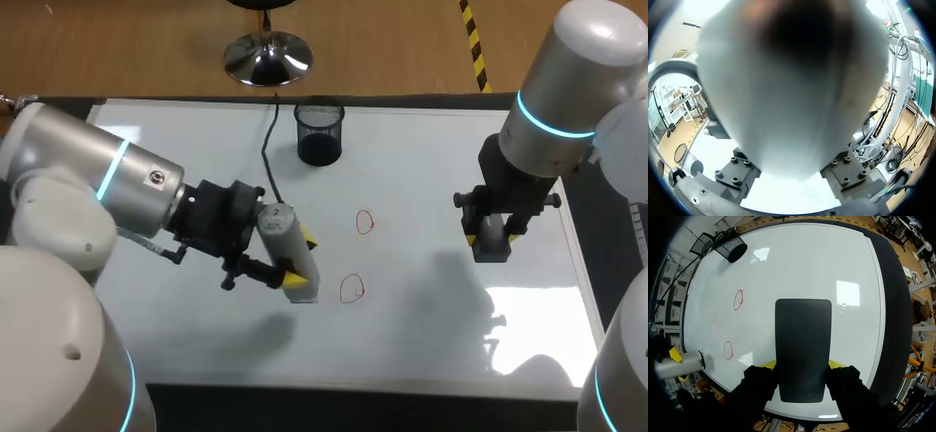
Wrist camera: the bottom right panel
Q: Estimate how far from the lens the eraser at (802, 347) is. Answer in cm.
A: About 8.3 centimetres.
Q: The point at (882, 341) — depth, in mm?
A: That's 145 millimetres.
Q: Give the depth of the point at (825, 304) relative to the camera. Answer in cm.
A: Its depth is about 7.9 centimetres.
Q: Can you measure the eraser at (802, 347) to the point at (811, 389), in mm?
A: It's about 49 millimetres.
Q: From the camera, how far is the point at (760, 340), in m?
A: Estimated at 0.199 metres.
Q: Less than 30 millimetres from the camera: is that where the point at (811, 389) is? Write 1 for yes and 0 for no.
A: 0
